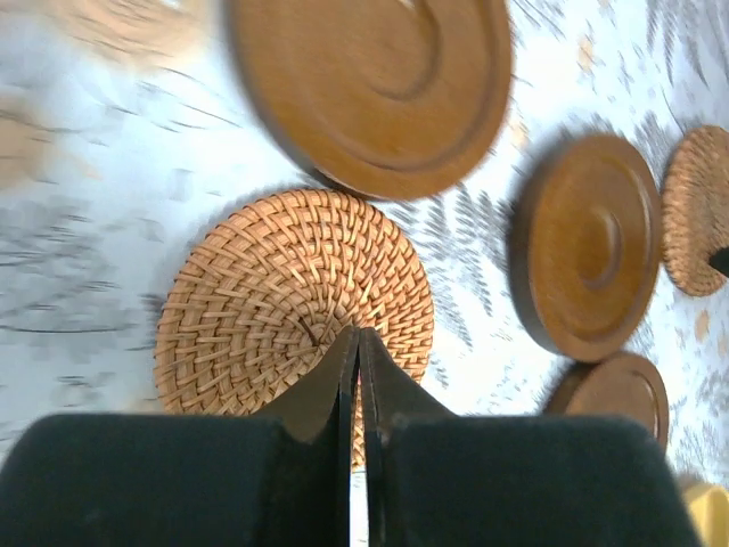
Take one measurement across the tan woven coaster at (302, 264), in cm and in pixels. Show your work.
True span ≈ 8.9 cm
Edge pixels: (158, 324), (424, 272)
Span in the image = √((424 - 158)² + (324 - 272)²) = 271 px
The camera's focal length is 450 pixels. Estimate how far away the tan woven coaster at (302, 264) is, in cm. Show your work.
Distance = focal length · true span / span in the image = 450 · 8.9 / 271 = 14.8 cm
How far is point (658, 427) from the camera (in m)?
0.254
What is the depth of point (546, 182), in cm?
18.8
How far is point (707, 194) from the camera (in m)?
0.276
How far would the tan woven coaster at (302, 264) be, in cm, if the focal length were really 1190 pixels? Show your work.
Distance = focal length · true span / span in the image = 1190 · 8.9 / 271 = 39.1 cm
